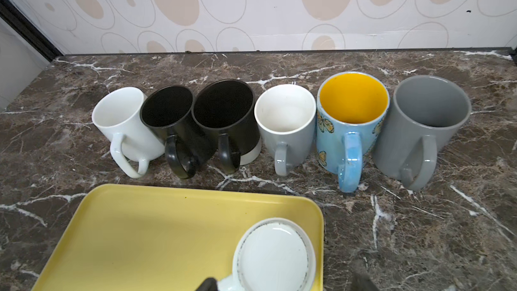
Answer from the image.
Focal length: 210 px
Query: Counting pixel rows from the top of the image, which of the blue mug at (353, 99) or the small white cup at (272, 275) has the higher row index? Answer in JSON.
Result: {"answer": "the small white cup"}
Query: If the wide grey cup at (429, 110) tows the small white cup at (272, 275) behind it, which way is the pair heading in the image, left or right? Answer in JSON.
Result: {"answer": "right"}
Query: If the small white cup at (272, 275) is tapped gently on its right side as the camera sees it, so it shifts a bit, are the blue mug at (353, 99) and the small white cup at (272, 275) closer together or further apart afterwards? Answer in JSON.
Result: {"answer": "further apart"}
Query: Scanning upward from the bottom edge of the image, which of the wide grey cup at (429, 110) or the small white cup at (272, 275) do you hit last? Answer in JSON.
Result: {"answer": "the wide grey cup"}
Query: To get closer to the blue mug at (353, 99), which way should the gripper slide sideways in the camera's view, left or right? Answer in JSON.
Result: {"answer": "right"}
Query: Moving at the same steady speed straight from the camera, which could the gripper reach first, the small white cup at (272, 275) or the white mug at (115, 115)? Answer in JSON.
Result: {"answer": "the small white cup"}
